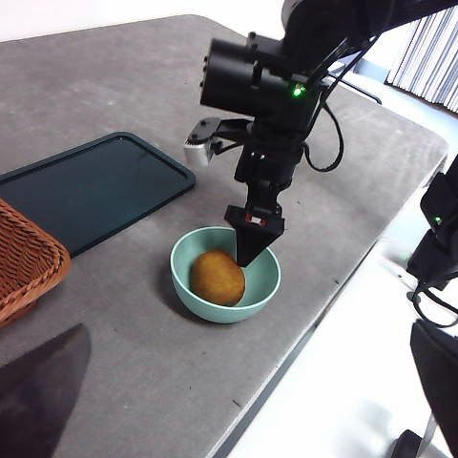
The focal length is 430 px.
Where would you grab the brown wicker basket @ (0, 261), its right or left side, to pull it in toward the middle of the image?
Answer: Right.
What sign is the brown wicker basket @ (0, 261)'s horizontal offset from centre if rightward counts as positive, negative or positive?
Answer: Negative.
